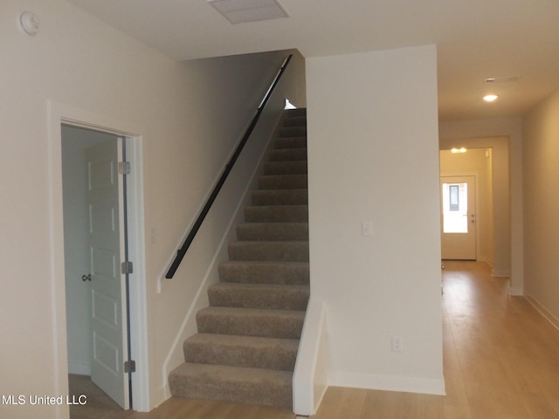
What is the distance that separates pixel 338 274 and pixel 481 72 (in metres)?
2.22

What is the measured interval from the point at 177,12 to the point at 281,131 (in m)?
3.87

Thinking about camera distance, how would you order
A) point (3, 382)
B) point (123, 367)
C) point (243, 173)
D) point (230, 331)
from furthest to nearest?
point (243, 173) > point (230, 331) > point (123, 367) > point (3, 382)

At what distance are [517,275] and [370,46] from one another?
487 cm

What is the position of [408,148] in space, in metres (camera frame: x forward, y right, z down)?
(3.45, 0.95, -0.45)

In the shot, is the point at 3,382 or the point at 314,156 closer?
the point at 3,382

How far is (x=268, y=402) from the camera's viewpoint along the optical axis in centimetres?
333

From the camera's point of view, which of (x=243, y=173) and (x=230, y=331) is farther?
(x=243, y=173)

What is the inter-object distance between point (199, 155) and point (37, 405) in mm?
2353

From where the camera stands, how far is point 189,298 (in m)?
3.93

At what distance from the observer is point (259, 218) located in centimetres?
511

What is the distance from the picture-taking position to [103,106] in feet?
9.32

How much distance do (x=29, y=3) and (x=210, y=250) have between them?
2.52 meters

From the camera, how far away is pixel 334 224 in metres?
3.61

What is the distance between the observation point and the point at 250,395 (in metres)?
3.36

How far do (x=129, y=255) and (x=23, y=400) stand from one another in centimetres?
123

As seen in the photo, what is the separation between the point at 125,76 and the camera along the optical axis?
10.1 feet

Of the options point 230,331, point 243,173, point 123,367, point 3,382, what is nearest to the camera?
point 3,382

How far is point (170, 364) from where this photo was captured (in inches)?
141

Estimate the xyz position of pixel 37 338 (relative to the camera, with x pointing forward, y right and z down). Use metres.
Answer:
(2.30, -1.19, 0.63)

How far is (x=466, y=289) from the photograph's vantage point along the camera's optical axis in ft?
24.3

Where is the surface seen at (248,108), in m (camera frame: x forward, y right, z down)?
(5.38, -0.36, -1.16)

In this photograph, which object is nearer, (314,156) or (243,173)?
(314,156)
